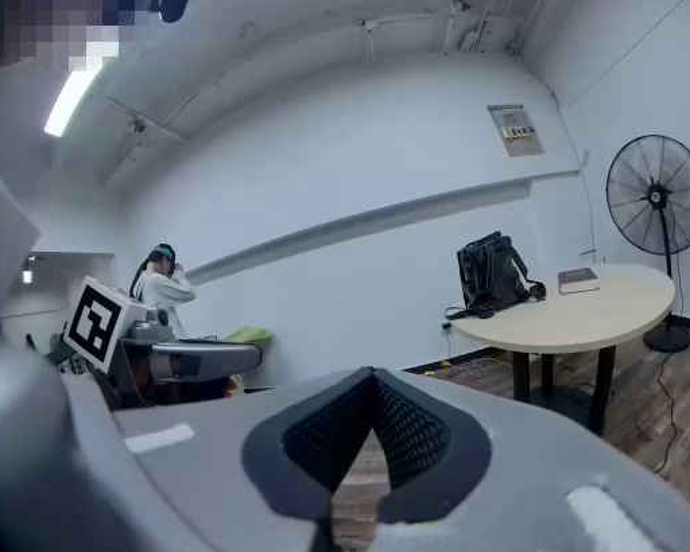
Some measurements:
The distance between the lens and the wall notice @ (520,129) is 118.5 centimetres.
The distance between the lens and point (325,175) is 155.2 centimetres.
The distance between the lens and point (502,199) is 139.0 centimetres.
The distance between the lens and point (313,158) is 156.4 centimetres.
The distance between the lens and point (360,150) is 148.2 centimetres.
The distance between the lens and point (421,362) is 161.6 centimetres.
